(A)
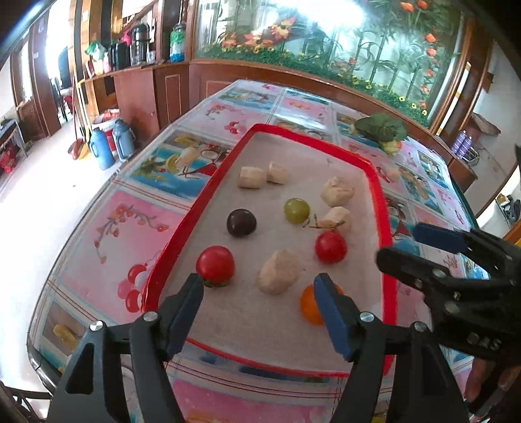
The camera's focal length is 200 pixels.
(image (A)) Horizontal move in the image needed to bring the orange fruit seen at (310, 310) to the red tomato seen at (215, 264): left.
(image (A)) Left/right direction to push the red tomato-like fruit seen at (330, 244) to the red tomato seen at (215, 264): left.
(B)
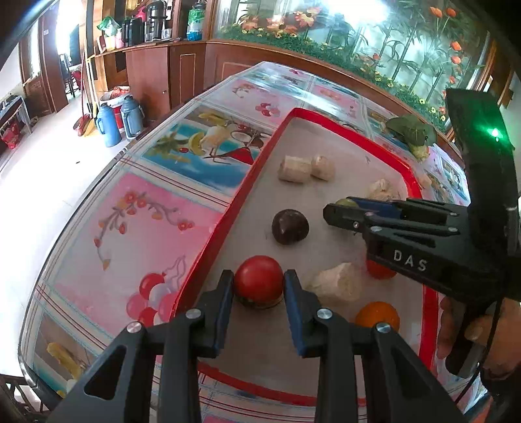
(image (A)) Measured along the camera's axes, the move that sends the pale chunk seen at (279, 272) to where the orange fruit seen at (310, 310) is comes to 23 mm to the right, 30 mm down and 3 mm back.
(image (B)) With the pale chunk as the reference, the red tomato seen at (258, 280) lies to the left in the picture.
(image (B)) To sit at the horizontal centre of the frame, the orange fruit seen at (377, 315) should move left.
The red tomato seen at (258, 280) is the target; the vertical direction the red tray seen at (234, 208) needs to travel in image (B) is down.
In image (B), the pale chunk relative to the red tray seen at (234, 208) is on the right.
